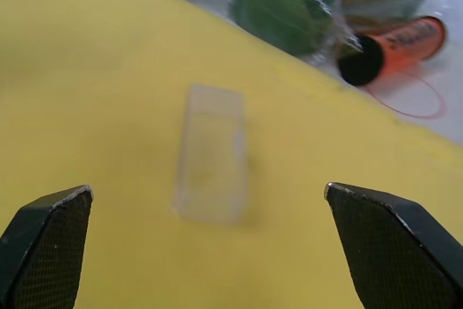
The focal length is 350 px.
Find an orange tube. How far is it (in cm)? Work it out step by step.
Position in the image: (398, 49)
Endpoints: (385, 33), (400, 69)
Span in the image = √((400 - 385)² + (69 - 33)²) = 39 px
Actual span ≈ 4.1 cm
Depth = focal length × actual span / span in the image = 350 × 4.1 / 39 = 36.8 cm
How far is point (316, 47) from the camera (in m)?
0.36
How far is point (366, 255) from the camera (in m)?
0.08
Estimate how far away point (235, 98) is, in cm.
25.9
